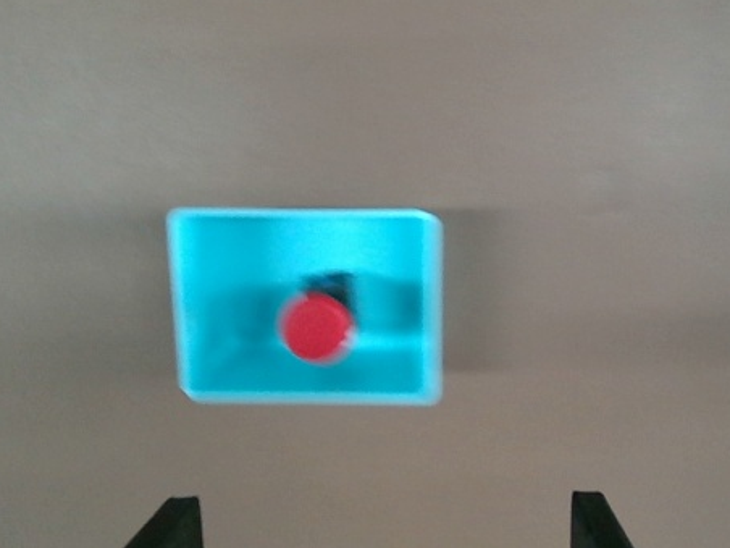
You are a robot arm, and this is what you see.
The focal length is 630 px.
Estimate depth: the spot at pixel (703, 390). Answer in cm. Roughly is fine. Just the number.
40
Any box in view? Reply YES or NO.
YES
